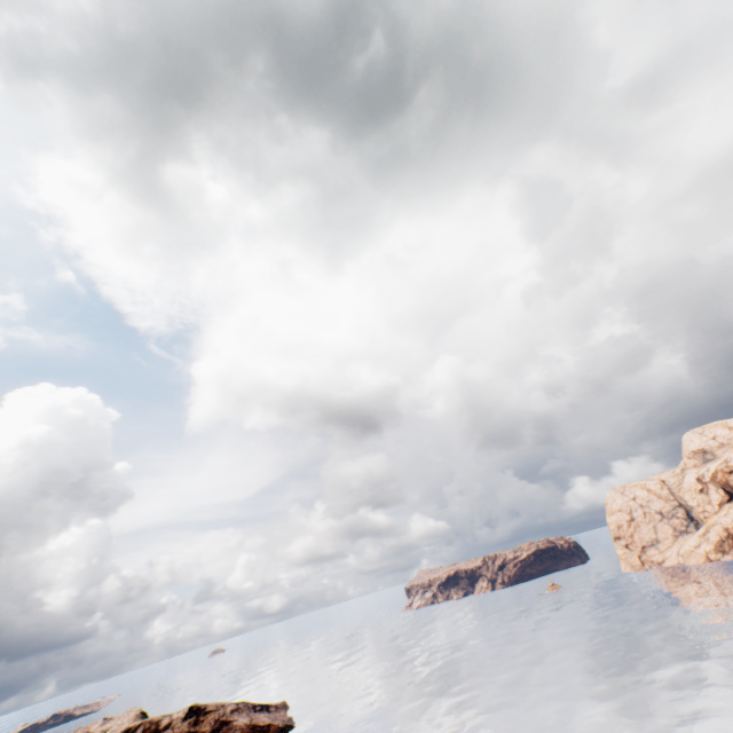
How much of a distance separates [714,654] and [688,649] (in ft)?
15.1

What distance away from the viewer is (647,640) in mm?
68625

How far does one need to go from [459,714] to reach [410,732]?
875 centimetres

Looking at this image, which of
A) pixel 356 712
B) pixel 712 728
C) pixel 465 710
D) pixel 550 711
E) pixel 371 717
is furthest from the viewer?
pixel 356 712

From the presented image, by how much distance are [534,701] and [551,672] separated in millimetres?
11672

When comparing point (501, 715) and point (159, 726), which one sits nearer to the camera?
point (501, 715)

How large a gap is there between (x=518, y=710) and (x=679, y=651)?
96.4 feet

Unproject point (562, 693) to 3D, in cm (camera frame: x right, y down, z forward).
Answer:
(3127, 5205, 5834)

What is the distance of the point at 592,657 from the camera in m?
68.3

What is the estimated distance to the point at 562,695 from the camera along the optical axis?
5759 cm

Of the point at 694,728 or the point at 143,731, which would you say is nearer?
the point at 694,728

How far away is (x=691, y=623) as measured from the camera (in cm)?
7062

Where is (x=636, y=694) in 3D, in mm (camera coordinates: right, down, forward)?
(38108, 46360, 51781)

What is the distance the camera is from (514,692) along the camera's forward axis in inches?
2505

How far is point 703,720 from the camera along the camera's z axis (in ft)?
138

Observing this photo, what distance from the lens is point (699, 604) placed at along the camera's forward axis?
7962 centimetres

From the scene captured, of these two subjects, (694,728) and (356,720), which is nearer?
(694,728)

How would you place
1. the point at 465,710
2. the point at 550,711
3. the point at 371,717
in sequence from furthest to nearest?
the point at 371,717 > the point at 465,710 > the point at 550,711

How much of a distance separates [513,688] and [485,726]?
13230 millimetres

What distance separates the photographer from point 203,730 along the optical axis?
74.9m

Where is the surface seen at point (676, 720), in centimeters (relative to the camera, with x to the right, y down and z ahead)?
(3688, 4219, 4362)

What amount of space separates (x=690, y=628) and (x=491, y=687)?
38.8 m

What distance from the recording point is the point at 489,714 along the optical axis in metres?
58.6
